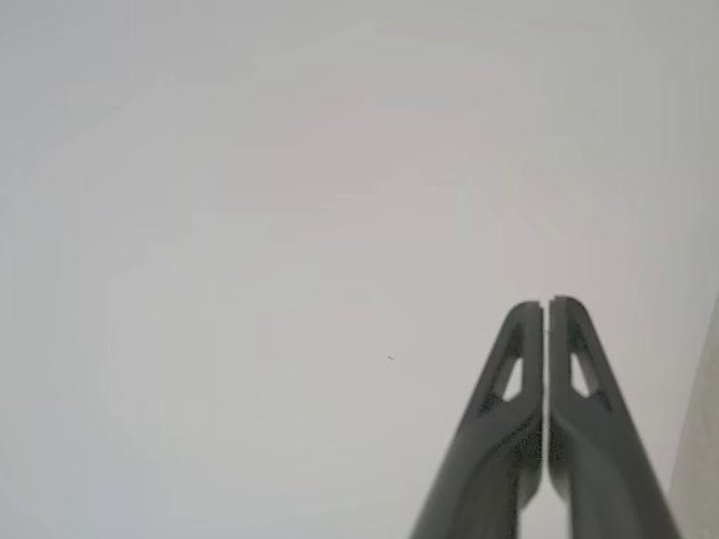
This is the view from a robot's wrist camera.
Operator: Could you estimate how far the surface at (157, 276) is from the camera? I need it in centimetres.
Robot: It's about 66.4 centimetres away.
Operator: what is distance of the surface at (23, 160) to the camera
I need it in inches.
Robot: That's 24.6 inches.
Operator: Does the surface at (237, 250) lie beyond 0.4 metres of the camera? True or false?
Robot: True.
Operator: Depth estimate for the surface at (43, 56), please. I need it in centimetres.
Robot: 57.4 centimetres from the camera.
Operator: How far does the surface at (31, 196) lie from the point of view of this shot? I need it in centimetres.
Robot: 64.2 centimetres.
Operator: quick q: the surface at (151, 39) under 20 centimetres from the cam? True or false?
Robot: False.
